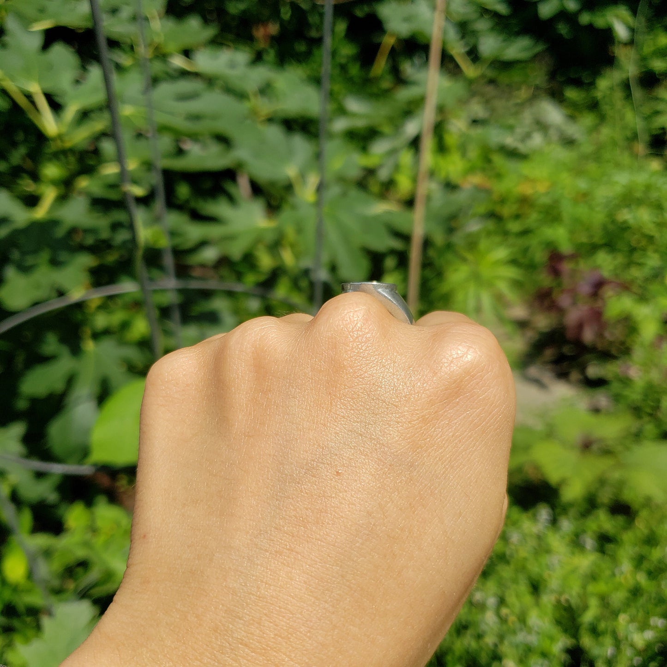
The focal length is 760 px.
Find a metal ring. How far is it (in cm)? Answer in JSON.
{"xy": [384, 297], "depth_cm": 16.4}
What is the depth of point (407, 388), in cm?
14.1
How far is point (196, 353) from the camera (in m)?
0.15
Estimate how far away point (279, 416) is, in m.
0.14
